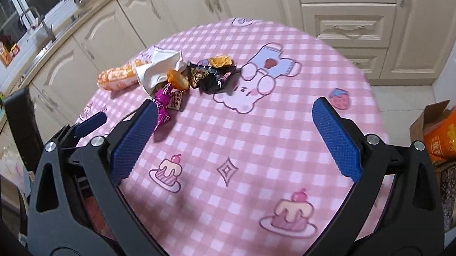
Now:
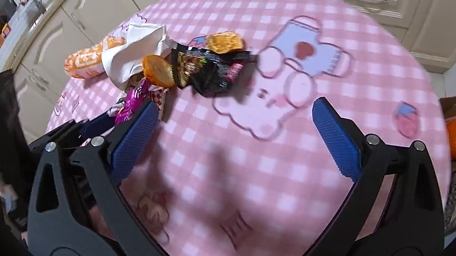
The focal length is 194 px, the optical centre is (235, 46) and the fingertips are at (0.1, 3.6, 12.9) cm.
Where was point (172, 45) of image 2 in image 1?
[186, 64]
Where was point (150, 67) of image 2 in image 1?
[173, 77]
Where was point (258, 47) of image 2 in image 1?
[242, 64]
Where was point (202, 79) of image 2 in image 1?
[206, 82]
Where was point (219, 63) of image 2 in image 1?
[217, 74]
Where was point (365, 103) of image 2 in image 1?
[307, 90]
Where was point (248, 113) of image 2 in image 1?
[234, 100]
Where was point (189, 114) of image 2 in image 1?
[198, 104]
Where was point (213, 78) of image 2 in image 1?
[213, 81]
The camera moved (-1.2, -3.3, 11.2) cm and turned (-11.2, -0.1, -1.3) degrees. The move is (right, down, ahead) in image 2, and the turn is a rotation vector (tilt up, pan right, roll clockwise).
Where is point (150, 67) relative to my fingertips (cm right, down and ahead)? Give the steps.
Match in image 1: (173, 77)
Lens distortion: small
Without the rotation = (173, 77) rotated by (11.2, 0.1, 1.3) degrees = (174, 37)
Disparity in y = 37 - 67 = -30 px
Pixels from centre = 37 - 46 = -9 px
Depth = (focal length × move down - pixels from centre × move ahead) / disparity = (194 × (-3.3) - (-9) × 11.2) / (-30) = (-640.2 - (-100.8)) / (-30) = -539.4 / (-30) = 18.0 cm
Right of the camera ≈ -8.5 cm
Down from the camera ≈ 2.2 cm
Offset = (right, down, depth) - fingertips = (-8.5, 2.2, 18.0) - (0.1, 3.6, 12.9) = (-8.6, -1.4, 5.1) cm
If I closed now, would that point be between the fingertips? no
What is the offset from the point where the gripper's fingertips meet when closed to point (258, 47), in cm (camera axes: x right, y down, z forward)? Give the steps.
Match in image 1: (242, 64)
Lens distortion: small
Without the rotation = (242, 64) rotated by (11.2, 0.1, 1.3) degrees = (242, 26)
Disparity in y = 26 - 47 = -21 px
Pixels from centre = 26 - 46 = -20 px
Depth = (focal length × move down - pixels from centre × move ahead) / disparity = (194 × (-3.3) - (-20) × 11.2) / (-21) = (-640.2 - (-224)) / (-21) = -416.2 / (-21) = 19.8 cm
Right of the camera = (x - centre x) × depth / focal length = (258 - 235) × 19.8 / 194 = 2.3 cm
Down from the camera = (y - centre y) × depth / focal length = (47 - 46) × 19.8 / 194 = 0.1 cm
Offset = (right, down, depth) - fingertips = (2.3, 0.1, 19.8) - (0.1, 3.6, 12.9) = (2.2, -3.5, 6.9) cm
If I closed now, would that point be between the fingertips? no
